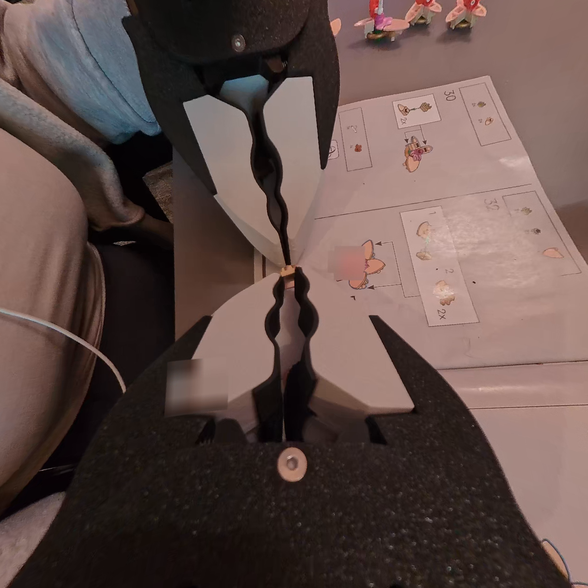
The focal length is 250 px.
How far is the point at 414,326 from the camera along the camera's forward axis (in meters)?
0.134

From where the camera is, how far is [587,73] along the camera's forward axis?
0.539 feet

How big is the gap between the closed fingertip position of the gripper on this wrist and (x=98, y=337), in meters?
0.183

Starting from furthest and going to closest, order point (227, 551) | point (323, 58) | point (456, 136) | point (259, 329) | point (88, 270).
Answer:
point (88, 270), point (456, 136), point (323, 58), point (259, 329), point (227, 551)

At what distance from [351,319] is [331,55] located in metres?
0.124

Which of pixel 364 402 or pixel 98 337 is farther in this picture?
pixel 98 337

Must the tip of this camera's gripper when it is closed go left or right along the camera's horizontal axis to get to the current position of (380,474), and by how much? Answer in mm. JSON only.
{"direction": "right", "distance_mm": 18}

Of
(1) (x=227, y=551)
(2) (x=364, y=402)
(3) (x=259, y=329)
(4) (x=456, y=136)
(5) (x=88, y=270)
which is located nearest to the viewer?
(1) (x=227, y=551)

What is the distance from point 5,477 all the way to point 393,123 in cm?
33.3

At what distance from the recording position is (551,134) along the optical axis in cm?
15.5

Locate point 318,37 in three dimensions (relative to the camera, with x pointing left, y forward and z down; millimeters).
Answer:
(-11, 113, -118)

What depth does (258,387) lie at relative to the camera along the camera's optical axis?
0.068 m

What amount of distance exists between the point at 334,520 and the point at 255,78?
0.571 feet

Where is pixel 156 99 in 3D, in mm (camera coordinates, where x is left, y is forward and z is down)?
(62, 111, -87)

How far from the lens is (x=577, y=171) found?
145 millimetres

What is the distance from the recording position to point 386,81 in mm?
197

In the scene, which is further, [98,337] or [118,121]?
[118,121]

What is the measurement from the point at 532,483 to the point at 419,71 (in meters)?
0.270

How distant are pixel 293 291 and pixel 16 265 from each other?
0.172m

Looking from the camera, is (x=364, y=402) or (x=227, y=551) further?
(x=364, y=402)

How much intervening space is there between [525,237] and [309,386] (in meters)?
0.153

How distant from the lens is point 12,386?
0.472 ft

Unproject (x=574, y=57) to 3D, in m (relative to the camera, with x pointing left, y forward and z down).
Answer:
(-0.194, 0.171, -0.163)

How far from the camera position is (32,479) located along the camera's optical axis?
0.574 feet

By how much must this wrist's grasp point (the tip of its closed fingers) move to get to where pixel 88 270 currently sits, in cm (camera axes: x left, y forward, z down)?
(18.5, 8.0, -1.1)

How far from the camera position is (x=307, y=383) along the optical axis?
7.1cm

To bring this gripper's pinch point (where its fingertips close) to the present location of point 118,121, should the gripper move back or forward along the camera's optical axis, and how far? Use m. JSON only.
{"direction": "forward", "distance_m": 0.086}
